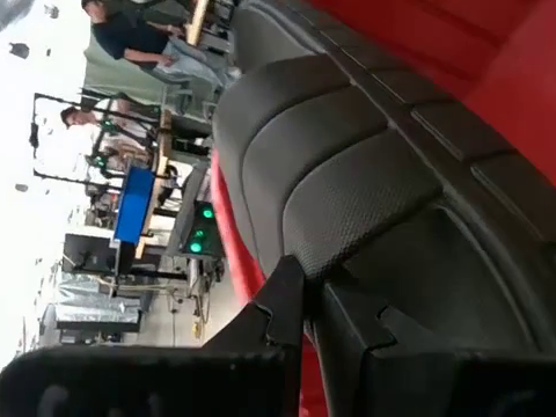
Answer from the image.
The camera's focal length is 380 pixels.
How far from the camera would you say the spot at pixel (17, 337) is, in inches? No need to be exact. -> 173 in.
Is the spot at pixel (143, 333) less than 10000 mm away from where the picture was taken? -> Yes.
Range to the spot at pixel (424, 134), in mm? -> 102 mm.
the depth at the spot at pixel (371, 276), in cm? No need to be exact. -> 9 cm.
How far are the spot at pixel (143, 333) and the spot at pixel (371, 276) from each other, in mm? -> 4996 mm.
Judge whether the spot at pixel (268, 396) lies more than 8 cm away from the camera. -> No.
